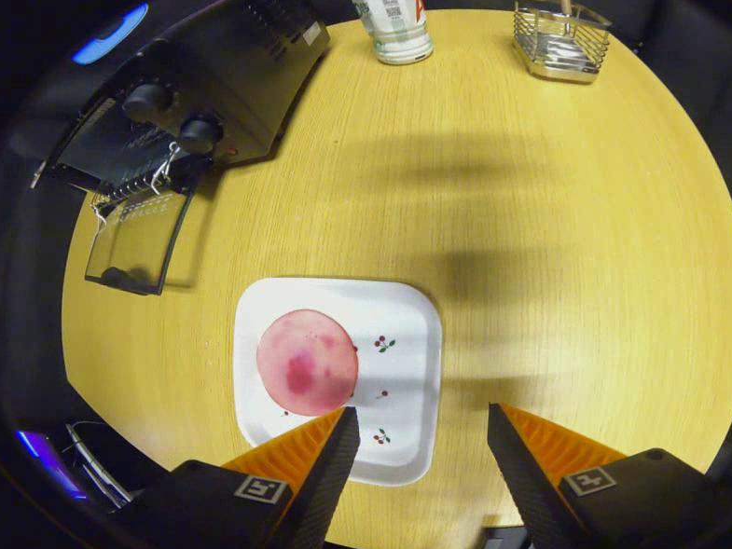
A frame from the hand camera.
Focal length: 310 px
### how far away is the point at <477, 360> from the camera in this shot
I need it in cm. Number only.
18.0

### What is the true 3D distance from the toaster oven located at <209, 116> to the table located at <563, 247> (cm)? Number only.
29.2

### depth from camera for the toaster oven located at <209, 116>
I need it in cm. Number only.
19.1

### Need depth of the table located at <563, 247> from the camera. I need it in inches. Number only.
6.8

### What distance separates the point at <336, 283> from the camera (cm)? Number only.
22.0

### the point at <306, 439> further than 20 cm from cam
no

